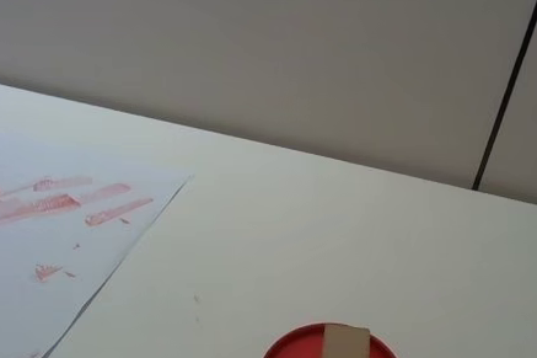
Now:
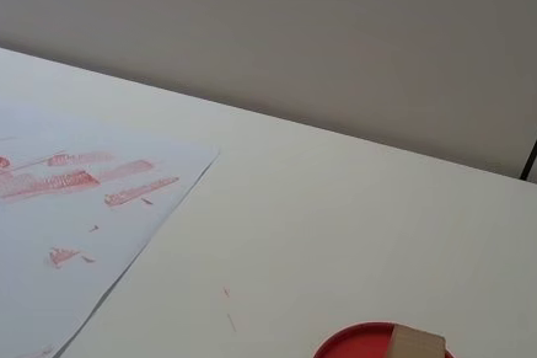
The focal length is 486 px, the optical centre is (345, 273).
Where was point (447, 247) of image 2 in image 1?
[398, 253]
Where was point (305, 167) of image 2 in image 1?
[270, 185]
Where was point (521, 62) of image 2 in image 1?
[462, 83]
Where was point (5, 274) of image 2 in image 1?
out of view
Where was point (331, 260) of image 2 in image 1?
[291, 268]
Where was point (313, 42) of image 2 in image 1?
[275, 70]
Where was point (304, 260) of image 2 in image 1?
[266, 268]
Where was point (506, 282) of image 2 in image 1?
[451, 282]
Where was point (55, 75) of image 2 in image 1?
[40, 106]
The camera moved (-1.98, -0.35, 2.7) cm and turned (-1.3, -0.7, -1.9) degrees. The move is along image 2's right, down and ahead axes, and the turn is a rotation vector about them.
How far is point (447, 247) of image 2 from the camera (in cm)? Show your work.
Match in image 1: (398, 253)
Lens distortion: small
Without the rotation = (398, 253) rotated by (1.3, 0.7, 1.9) degrees = (405, 244)
Disparity in x = 405 − 447 = -42 px
Pixels from centre = 405 − 345 = 60 px
Depth = (focal length × move right − pixels from centre × move ahead) ÷ disparity = (486 × (-1.98) − 60 × 2.7) ÷ (-42) = (-962.28 − 162) ÷ (-42) = -1124.28 ÷ (-42) = 26.8 cm
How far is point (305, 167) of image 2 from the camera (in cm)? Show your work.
Match in image 1: (270, 185)
Lens distortion: small
Without the rotation = (270, 185) rotated by (1.3, 0.7, 1.9) degrees = (279, 171)
Disparity in x = 279 − 305 = -26 px
Pixels from centre = 279 − 345 = -66 px
Depth = (focal length × move right − pixels from centre × move ahead) ÷ disparity = (486 × (-1.98) − (-66) × 2.7) ÷ (-26) = (-962.28 − (-178.2)) ÷ (-26) = -784.08 ÷ (-26) = 30.2 cm
